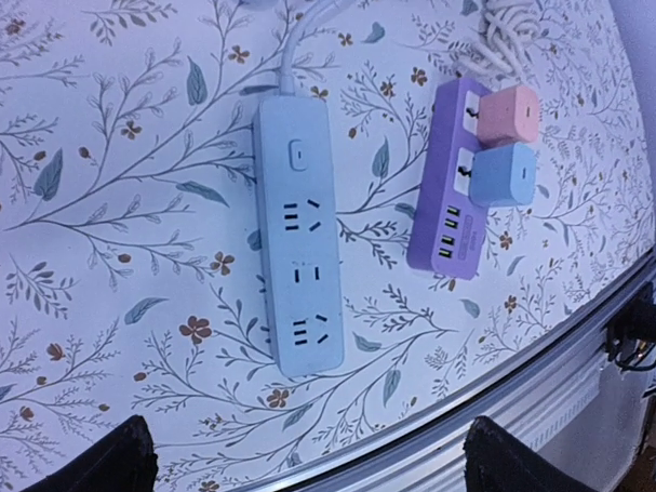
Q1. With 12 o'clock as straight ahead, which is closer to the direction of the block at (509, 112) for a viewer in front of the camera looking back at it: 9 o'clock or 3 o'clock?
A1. 9 o'clock

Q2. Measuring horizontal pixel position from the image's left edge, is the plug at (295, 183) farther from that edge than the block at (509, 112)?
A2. no

